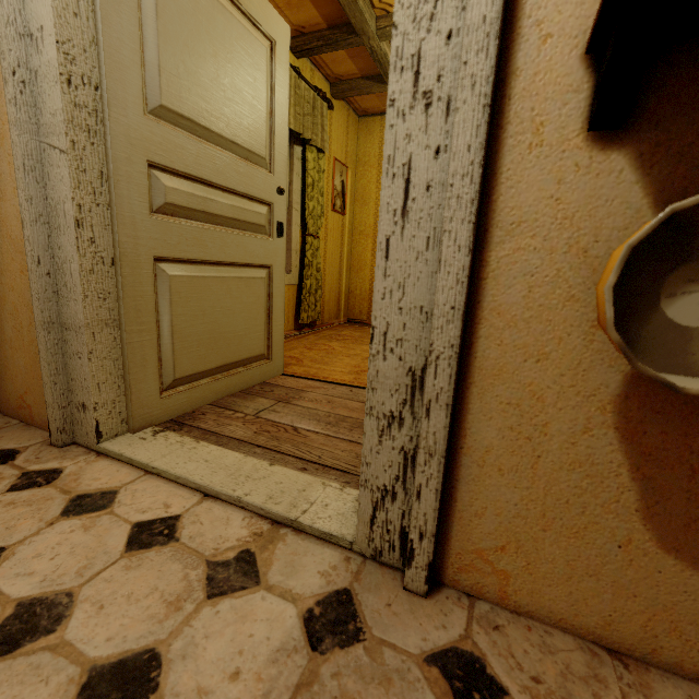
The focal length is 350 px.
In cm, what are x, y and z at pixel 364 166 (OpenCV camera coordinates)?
(21, -262, 501)

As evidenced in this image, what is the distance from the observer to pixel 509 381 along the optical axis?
0.73 metres

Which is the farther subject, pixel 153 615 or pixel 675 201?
pixel 153 615

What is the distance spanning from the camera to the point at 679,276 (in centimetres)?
47

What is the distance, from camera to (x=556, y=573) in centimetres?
76

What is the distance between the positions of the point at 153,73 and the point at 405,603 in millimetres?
1961

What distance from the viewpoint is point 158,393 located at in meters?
1.56

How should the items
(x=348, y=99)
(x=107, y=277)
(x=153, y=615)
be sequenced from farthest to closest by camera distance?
(x=348, y=99) > (x=107, y=277) > (x=153, y=615)

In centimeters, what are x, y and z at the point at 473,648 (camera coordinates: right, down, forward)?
(26, 62, 73)

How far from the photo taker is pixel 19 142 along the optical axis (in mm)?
1160

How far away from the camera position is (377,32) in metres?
3.05

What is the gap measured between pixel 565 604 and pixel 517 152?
95cm

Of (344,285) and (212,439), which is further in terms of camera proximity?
(344,285)

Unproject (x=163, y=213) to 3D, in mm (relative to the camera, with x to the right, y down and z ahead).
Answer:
(-791, -578, 1484)

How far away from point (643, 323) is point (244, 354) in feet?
6.15

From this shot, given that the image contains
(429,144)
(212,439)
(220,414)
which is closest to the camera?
(429,144)

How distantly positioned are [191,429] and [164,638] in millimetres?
992

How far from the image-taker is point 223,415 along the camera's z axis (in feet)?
5.86

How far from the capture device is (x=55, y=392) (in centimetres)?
135

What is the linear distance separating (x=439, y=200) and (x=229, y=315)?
1.46 m

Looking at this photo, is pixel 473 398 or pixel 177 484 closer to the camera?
pixel 473 398

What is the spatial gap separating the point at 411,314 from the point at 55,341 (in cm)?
136

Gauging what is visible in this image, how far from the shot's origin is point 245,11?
172 centimetres
